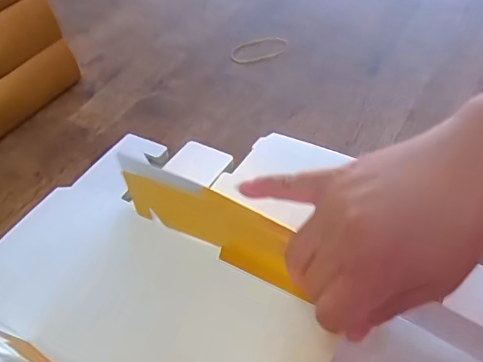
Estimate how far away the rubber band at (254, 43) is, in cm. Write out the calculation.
Opposite edges: (230, 58), (287, 42)
Physical size ~ 6.7 cm
Size in the image = sqrt((287 - 230)**2 + (58 - 42)**2) = 59 px
Focal length ~ 460 px
Distance from the camera = focal length * physical size / size in the image = 460 * 6.7 / 59 = 52.2 cm
